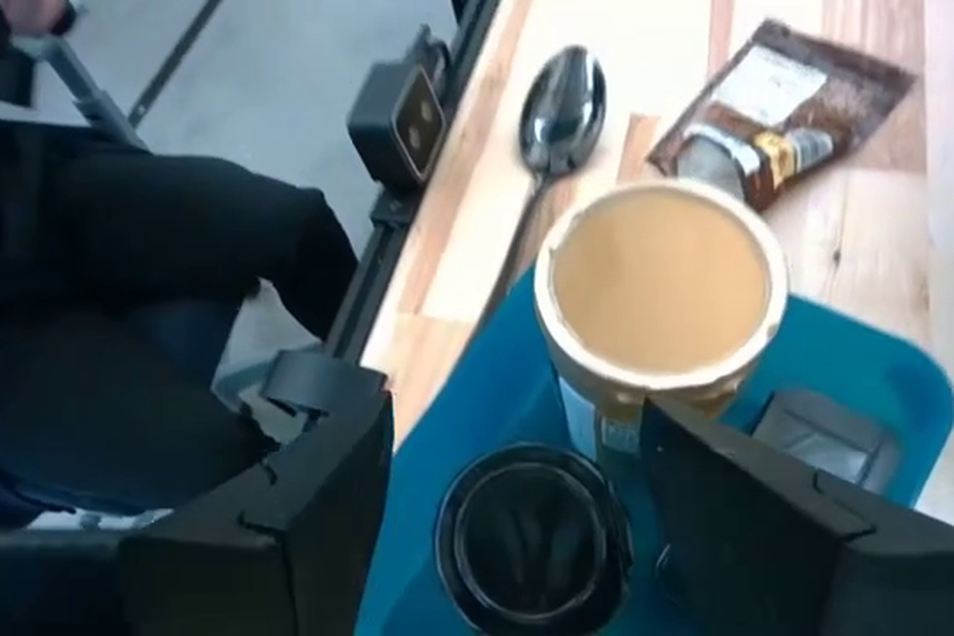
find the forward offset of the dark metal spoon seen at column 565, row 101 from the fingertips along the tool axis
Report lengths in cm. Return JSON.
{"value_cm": 21.1}

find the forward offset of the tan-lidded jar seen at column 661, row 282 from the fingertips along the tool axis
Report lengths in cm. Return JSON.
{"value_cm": 3.5}

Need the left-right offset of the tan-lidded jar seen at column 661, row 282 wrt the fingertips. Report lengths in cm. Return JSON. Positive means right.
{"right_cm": 3.6}

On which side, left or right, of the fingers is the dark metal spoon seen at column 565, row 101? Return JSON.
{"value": "right"}

